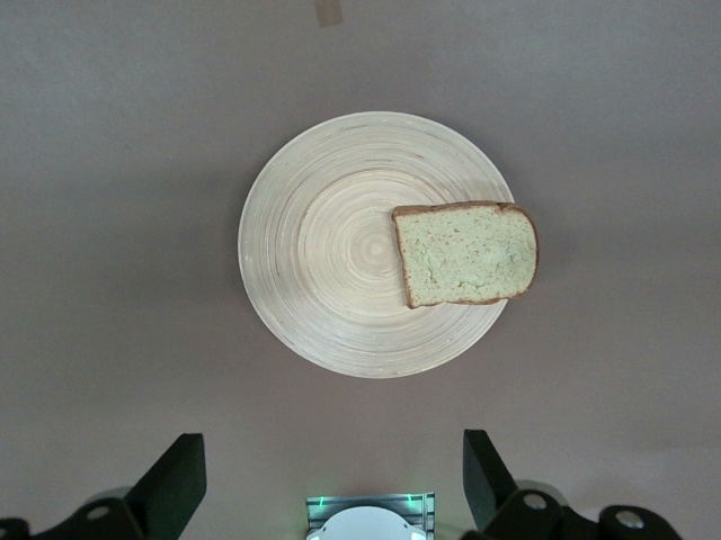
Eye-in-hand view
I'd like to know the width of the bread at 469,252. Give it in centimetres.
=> Close to 13.9 centimetres.
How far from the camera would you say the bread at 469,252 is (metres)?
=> Around 0.456 metres.
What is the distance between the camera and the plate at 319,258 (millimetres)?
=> Its depth is about 498 millimetres.
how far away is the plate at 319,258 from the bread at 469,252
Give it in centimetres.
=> The distance is about 16.6 centimetres.
